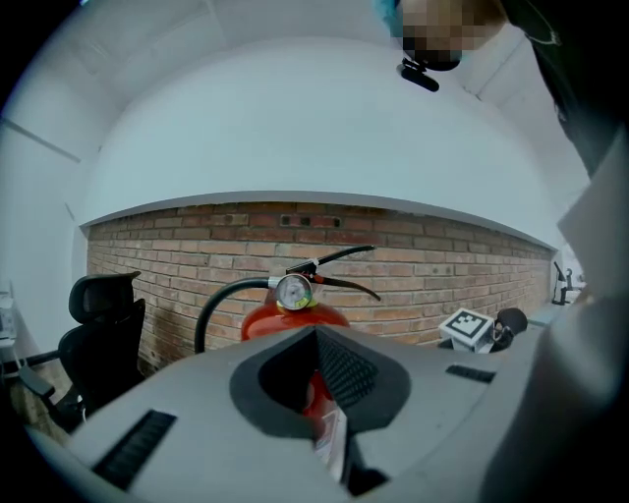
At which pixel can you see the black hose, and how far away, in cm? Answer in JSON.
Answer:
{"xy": [211, 300], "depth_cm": 15.7}

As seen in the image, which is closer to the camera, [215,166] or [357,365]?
[357,365]

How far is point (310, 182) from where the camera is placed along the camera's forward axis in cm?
42.0

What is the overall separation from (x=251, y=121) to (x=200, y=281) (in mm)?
682

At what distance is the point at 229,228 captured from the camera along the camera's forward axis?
1.846 feet

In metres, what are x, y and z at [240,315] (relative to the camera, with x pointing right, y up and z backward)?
(-0.293, -0.255, -0.532)

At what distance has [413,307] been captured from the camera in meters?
0.531

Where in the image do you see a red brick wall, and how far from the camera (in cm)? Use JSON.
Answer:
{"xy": [442, 286], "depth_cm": 53.7}

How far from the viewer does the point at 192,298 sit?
538 mm

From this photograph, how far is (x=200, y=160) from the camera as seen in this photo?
16.77 inches

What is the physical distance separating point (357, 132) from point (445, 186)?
1.242 feet

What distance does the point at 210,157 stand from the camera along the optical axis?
1.396 feet

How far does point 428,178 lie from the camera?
1.367ft

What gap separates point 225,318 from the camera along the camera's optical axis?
530 millimetres

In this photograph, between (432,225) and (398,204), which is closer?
(398,204)

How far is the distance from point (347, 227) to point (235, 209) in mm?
465

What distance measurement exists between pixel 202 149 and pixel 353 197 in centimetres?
59.9

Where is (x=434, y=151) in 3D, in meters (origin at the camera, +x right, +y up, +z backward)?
(0.475, 0.395, -0.419)

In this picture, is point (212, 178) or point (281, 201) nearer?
point (212, 178)

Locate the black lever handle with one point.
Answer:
(343, 252)
